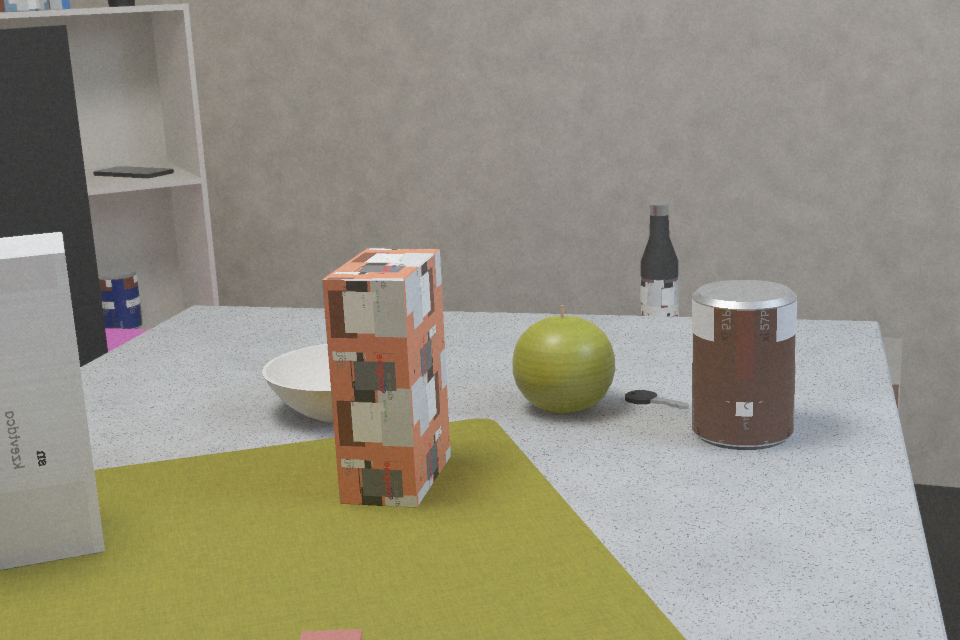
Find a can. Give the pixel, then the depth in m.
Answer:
(743, 363), 0.860 m

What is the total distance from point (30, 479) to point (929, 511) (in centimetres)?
252.6

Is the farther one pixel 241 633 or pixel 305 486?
pixel 305 486

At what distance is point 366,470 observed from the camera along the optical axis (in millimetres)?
807

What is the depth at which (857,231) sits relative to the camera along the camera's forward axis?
2907 millimetres

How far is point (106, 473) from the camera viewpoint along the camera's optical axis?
2.921 feet

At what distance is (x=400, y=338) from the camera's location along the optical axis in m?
0.777

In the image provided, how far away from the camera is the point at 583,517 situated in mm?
782

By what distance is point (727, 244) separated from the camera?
3019 millimetres

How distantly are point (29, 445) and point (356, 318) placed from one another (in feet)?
0.691

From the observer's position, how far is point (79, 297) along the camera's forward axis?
4.481 feet

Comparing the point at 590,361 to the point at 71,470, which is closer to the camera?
the point at 71,470

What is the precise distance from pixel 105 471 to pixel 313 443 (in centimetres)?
15.2

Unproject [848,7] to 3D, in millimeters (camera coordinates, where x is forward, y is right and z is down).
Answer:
(2784, 837, -710)

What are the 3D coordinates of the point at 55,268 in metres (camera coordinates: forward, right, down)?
(0.713, -0.247, -0.030)

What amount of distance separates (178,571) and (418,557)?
0.144 meters

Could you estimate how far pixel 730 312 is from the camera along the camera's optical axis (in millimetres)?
854
